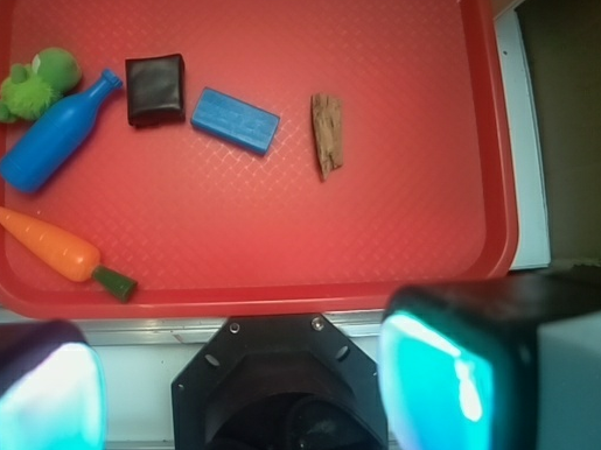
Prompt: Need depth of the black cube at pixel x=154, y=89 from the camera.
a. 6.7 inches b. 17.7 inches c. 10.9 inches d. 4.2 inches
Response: c. 10.9 inches

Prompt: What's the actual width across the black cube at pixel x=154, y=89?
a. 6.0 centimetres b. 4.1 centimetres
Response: b. 4.1 centimetres

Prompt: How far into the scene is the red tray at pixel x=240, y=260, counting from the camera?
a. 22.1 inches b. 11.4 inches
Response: b. 11.4 inches

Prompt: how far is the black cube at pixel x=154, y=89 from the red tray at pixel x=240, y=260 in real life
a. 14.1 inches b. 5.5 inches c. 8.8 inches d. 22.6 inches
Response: b. 5.5 inches

